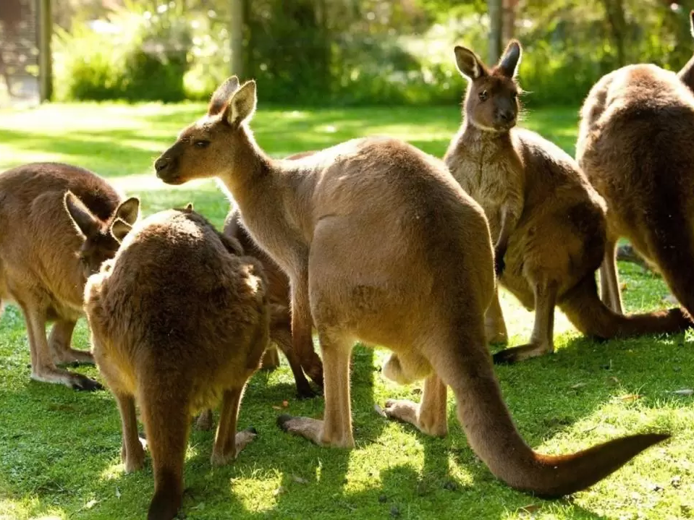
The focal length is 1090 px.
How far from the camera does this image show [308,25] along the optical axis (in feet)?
53.9

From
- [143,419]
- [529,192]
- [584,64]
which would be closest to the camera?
[143,419]

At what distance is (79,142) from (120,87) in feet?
14.8

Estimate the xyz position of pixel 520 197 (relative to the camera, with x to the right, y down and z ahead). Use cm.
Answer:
(89, -32, 562)

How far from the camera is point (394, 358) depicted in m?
4.33

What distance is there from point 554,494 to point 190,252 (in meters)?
1.64

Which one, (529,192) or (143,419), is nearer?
(143,419)

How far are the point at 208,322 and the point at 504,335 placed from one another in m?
2.39

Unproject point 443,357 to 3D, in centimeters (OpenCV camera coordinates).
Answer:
(34, 34, 386)

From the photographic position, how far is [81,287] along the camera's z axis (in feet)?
17.2

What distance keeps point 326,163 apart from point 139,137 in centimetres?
813

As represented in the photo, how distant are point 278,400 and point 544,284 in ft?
4.89

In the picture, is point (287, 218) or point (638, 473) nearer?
point (638, 473)

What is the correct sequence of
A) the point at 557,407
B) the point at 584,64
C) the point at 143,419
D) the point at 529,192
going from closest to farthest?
the point at 143,419
the point at 557,407
the point at 529,192
the point at 584,64

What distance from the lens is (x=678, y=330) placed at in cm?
565

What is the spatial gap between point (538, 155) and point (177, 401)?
2.80 metres

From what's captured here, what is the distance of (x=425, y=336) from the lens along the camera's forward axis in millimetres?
3946

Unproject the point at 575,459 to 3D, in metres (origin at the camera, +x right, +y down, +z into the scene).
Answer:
(0.71, 0.62, 3.41)

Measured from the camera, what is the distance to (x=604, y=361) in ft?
17.8

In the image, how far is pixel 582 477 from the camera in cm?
340

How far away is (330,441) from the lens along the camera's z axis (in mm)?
4411

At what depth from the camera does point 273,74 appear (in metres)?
16.3

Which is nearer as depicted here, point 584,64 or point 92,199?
point 92,199
